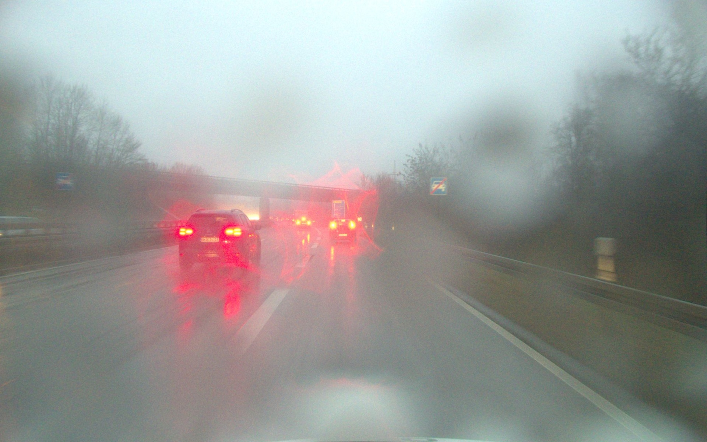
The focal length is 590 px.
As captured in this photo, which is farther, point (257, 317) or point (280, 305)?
point (280, 305)

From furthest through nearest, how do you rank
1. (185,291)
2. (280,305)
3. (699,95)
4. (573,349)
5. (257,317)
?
(699,95), (185,291), (280,305), (257,317), (573,349)

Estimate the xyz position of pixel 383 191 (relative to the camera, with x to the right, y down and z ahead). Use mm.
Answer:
(888, -918, 22086)

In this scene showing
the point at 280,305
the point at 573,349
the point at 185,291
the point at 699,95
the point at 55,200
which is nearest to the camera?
the point at 573,349

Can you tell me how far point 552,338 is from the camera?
25.3 feet

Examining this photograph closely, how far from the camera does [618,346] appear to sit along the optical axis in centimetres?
739

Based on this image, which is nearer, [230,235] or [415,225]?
[230,235]

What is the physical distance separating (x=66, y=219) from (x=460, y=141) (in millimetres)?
14701

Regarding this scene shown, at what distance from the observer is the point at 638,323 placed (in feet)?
26.8

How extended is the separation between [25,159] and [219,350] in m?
18.0

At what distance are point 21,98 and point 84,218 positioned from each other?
4.54 metres

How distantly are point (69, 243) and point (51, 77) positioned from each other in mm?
5706

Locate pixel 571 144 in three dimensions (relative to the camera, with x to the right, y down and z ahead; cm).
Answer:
(818, -267, 2294)

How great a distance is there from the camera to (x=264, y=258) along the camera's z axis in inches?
589

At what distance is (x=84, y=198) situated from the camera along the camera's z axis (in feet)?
72.4

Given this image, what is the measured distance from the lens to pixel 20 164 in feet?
69.6

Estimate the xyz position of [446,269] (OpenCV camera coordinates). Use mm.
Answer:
(3188, 1818, 21823)

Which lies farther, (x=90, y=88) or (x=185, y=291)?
(x=90, y=88)

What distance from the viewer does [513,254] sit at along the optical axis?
3052 cm

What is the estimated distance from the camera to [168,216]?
1459 cm

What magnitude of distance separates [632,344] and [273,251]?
9649 millimetres

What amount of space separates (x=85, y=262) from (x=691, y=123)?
22690mm

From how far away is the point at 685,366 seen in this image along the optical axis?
6122 mm
